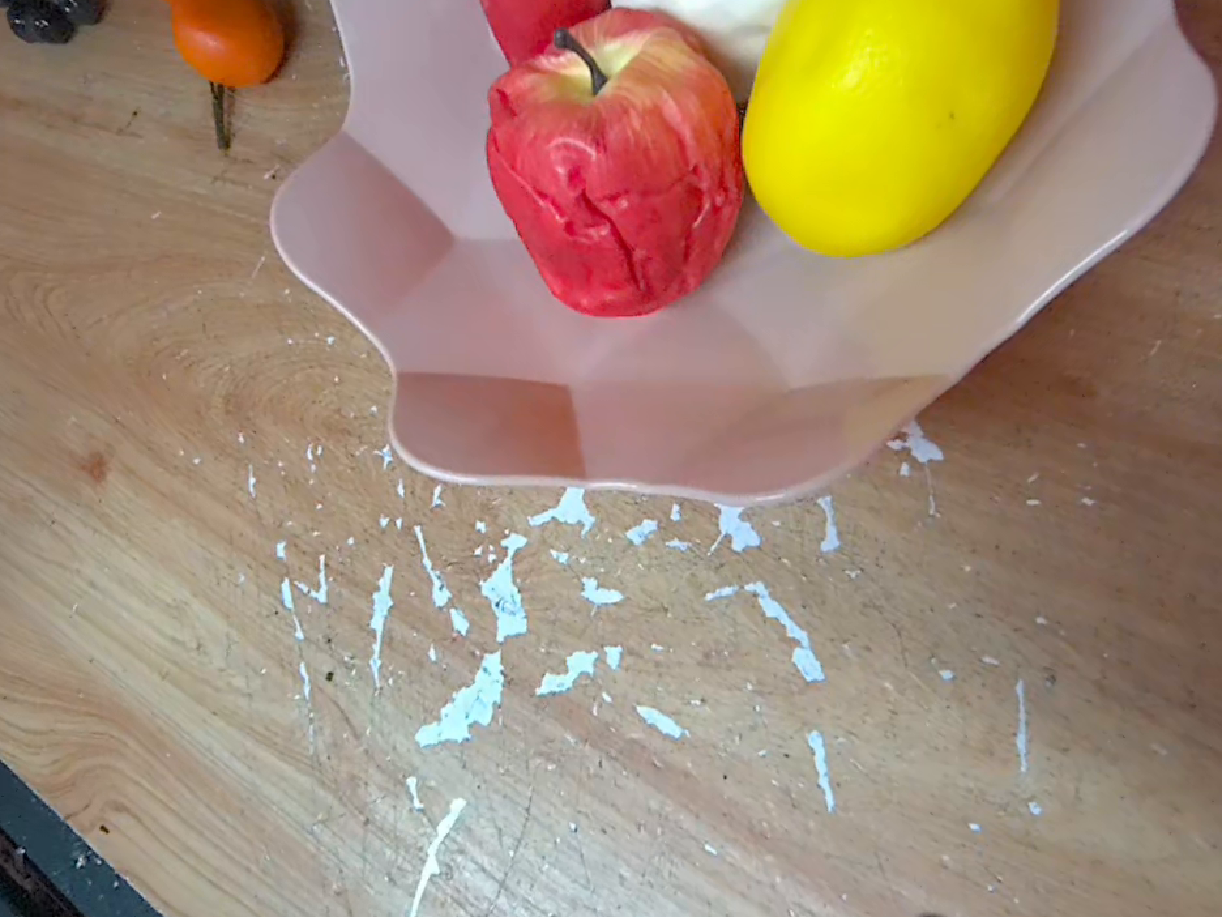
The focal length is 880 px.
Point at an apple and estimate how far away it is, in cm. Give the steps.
Location: (615, 122)
Opposite edges: (514, 224), (734, 101)
Size in the image = √((734 - 514)² + (224 - 101)²) = 252 px
True size ≈ 6.6 cm
Distance = focal length × true size / size in the image = 880 × 6.6 / 252 = 23.0 cm
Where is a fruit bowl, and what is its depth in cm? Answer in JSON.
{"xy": [736, 395], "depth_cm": 23.8}
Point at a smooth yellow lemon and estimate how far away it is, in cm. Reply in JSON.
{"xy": [911, 46], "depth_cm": 18.8}
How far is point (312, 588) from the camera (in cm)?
31.8
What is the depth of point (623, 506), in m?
0.277
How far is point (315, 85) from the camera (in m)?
0.377
